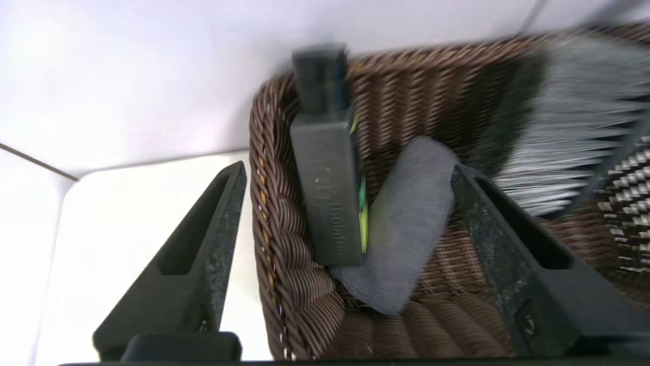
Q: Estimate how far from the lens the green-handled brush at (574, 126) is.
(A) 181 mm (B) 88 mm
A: A
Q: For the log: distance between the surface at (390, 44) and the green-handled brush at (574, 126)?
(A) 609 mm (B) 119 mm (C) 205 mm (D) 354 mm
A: B
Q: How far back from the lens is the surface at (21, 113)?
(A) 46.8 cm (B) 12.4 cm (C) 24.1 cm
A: C
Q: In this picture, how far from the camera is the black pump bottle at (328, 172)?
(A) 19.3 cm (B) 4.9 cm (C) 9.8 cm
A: A
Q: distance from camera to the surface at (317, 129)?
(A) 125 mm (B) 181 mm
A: B
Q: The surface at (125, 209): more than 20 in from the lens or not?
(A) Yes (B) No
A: B
